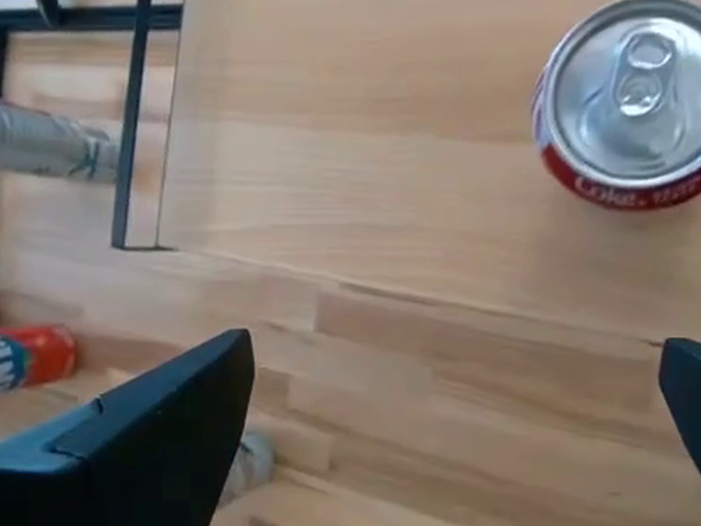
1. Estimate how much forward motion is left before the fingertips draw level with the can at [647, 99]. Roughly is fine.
The forward distance from the fingertips along the gripper's axis to the can at [647, 99] is 6cm.
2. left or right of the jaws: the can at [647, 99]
To bring the tool in line with the can at [647, 99], nudge it right.
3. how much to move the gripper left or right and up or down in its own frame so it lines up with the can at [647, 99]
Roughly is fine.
To line the gripper up with the can at [647, 99] in its own frame, it should move 5cm right and 4cm up.
